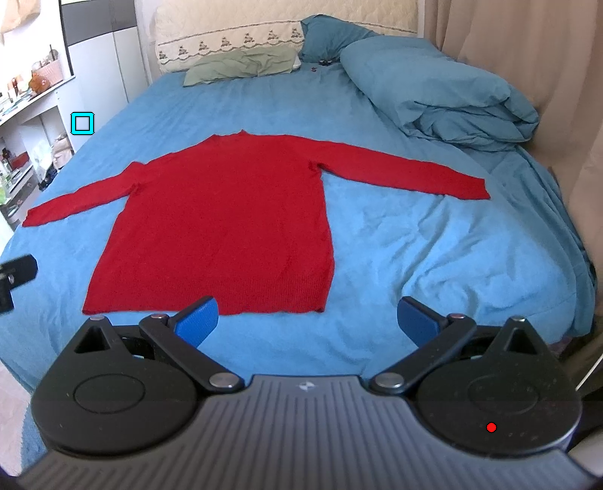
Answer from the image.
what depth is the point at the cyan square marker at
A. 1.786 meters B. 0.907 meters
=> B
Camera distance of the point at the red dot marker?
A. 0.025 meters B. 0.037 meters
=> B
